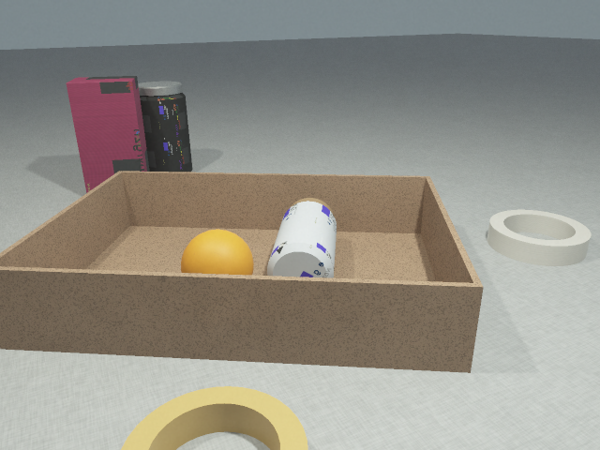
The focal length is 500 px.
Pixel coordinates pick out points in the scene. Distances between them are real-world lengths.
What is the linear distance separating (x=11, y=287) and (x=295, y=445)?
256 millimetres

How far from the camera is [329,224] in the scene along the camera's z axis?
51.7 centimetres

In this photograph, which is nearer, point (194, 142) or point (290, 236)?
point (290, 236)

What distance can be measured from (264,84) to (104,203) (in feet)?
4.732

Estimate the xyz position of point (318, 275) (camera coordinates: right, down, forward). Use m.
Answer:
(0.017, 0.045, 0.454)

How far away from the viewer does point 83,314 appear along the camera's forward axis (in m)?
0.395

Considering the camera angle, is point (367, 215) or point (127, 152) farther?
point (127, 152)

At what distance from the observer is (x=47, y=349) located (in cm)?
41.2

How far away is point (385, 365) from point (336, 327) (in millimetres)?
50

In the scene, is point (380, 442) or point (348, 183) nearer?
point (380, 442)

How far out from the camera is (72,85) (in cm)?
68.8

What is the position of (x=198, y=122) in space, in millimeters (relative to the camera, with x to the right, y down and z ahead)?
(-258, -261, 1275)

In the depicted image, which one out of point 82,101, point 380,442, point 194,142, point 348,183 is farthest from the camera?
point 194,142

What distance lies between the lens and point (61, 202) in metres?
0.739

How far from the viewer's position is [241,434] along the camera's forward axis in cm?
32.9

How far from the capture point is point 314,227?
486 millimetres

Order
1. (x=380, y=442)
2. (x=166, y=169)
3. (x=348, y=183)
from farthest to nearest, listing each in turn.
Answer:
(x=166, y=169)
(x=348, y=183)
(x=380, y=442)

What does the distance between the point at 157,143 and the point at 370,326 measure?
1.816ft

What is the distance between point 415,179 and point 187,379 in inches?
13.74

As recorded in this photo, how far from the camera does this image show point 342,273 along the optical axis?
0.524 meters

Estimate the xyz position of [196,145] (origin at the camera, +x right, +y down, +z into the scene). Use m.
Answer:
(-0.217, -0.166, 1.049)

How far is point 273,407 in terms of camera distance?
1.044 feet

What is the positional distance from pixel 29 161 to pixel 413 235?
745mm
